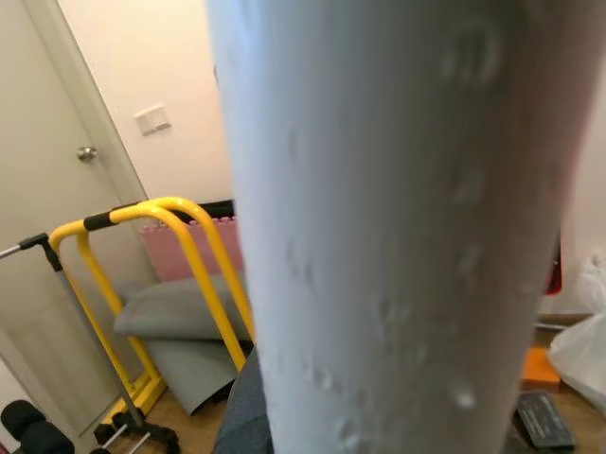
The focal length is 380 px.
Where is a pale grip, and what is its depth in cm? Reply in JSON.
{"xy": [379, 227], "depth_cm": 4.9}
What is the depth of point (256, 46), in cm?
6.3
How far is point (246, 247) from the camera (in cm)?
6.2
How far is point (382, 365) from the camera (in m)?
0.051
